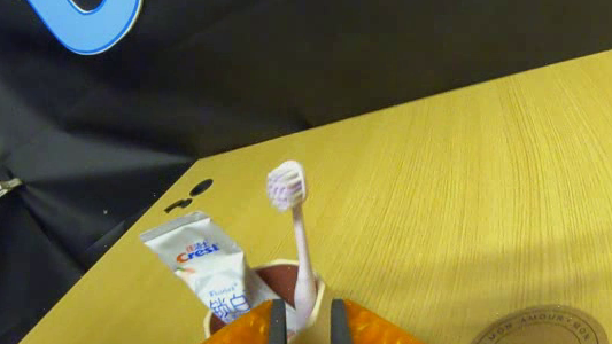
Input: Work out how far the spot at pixel (163, 63) is from the camera's viewpoint.
Output: 59.4 cm.
Input: please estimate depth for the spot at pixel (567, 23)
Output: 36.5 cm.
Input: Find the distance between the spot at pixel (581, 6) and the camera.
Output: 33.6 cm.
Input: How far is the spot at pixel (266, 141) from me, looking through this camera?
Output: 70.5 cm.
Input: Where along the depth axis is the spot at pixel (245, 83), counting from the camera?
Output: 60.1 cm.
